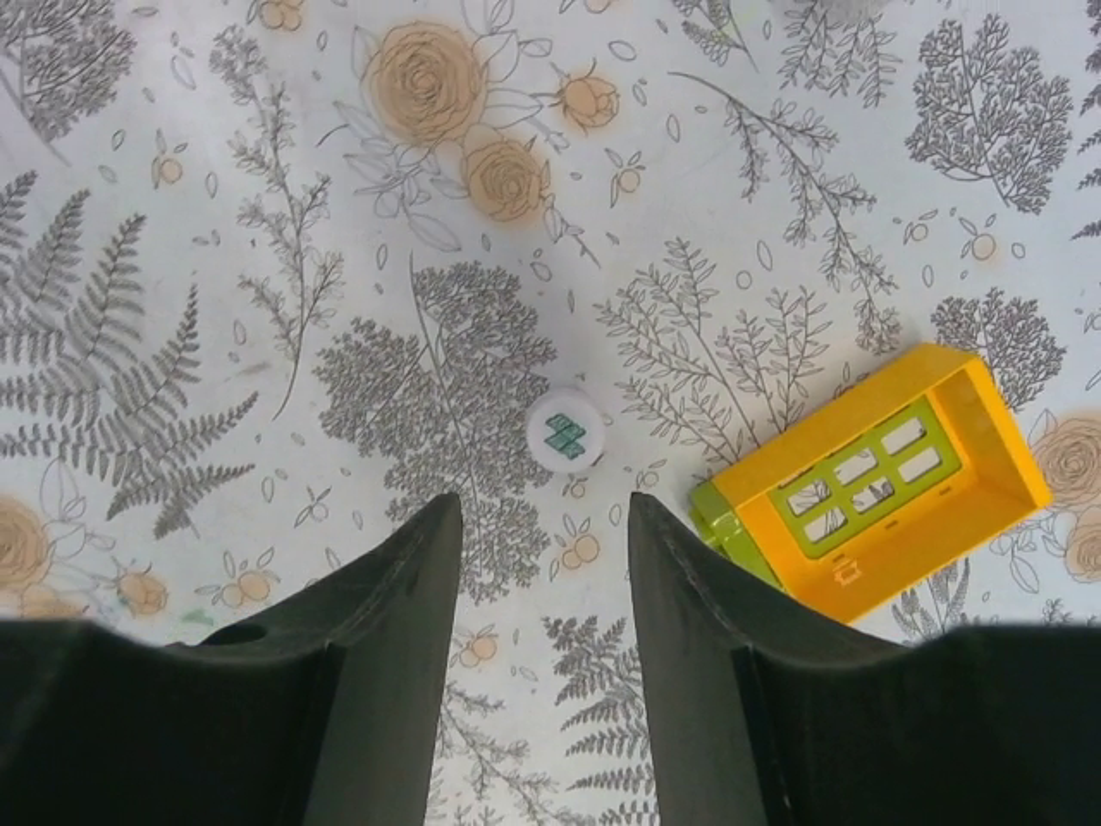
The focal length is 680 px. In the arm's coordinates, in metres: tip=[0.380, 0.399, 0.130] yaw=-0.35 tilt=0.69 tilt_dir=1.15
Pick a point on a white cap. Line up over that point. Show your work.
White cap: pixel (563, 420)
Spot straight below the gripper: (534, 424)
Gap right in the picture ≈ 0.010 m
Gap up in the picture ≈ 0.002 m
Picture right, in the arm's axes = (cos(yaw), sin(yaw)) = (cos(-0.35), sin(-0.35)) = (0.939, -0.343)
Picture up, in the arm's axes = (-sin(yaw), cos(yaw)) = (0.343, 0.939)
Move = gap right × picture right + gap up × picture up = 0.010 × (0.939, -0.343) + 0.002 × (0.343, 0.939) = (0.010, -0.002) m
Goal = tip + move = (0.380, 0.399) + (0.010, -0.002) = (0.390, 0.397) m
Length of the move = √(0.010² + (-0.002)²) = 0.010 m
Lined up already (within 0.02 m)? 0.010 < 0.02, so yes
